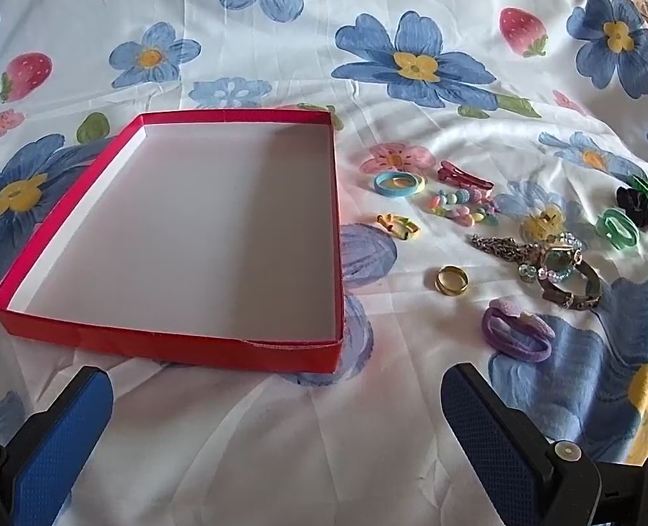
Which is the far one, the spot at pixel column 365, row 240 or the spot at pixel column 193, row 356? spot at pixel column 365, row 240
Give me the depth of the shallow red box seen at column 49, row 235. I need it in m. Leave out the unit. 0.24
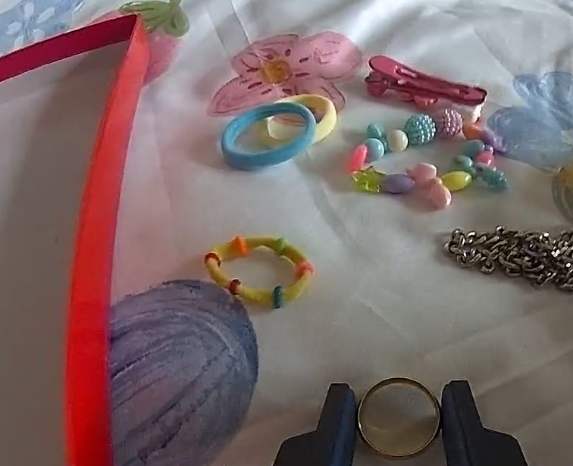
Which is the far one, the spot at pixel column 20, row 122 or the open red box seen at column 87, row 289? spot at pixel column 20, row 122
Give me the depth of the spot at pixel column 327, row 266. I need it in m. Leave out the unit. 0.15
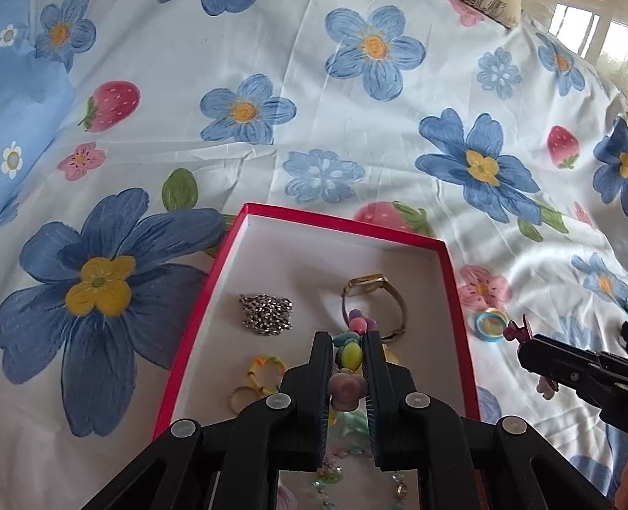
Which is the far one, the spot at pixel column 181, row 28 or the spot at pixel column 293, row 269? spot at pixel column 181, row 28
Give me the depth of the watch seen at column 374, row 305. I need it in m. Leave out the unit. 0.27
